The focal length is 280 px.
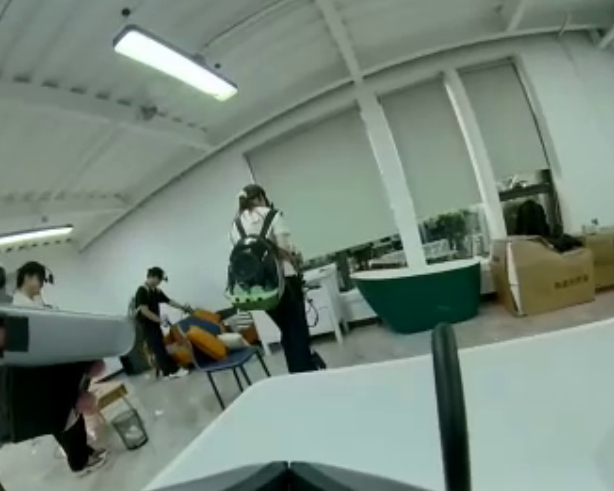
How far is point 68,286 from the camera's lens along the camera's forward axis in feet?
13.21

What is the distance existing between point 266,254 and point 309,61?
220.3 cm

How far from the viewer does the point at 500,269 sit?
234.8cm

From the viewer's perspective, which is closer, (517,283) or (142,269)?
(517,283)

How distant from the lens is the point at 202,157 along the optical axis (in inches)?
137.21

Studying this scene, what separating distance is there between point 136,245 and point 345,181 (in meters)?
3.26

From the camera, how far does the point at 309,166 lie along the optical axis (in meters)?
3.44

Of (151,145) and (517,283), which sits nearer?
(517,283)

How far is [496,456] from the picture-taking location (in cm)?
58.4

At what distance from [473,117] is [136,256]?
15.844ft

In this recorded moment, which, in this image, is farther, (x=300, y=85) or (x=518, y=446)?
(x=300, y=85)

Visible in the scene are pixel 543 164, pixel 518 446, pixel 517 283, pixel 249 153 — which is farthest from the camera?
pixel 249 153

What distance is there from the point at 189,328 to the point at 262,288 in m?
0.78

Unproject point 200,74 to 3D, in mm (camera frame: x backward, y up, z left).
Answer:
(-1970, 1289, 749)

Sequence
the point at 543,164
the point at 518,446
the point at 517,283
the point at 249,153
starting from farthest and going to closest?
the point at 249,153 → the point at 543,164 → the point at 517,283 → the point at 518,446

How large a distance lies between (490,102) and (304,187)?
2.29 m

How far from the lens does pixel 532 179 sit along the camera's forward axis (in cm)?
272.6

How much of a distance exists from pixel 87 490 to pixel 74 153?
3100 millimetres

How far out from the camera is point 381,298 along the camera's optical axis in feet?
8.48

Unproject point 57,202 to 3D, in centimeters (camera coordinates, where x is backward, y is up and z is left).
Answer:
(-299.0, 72.6, 312.5)

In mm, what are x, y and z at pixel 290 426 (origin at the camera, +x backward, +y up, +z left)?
(-820, -597, 51)

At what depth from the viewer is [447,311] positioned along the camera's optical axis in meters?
2.42

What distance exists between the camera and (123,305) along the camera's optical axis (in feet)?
14.15
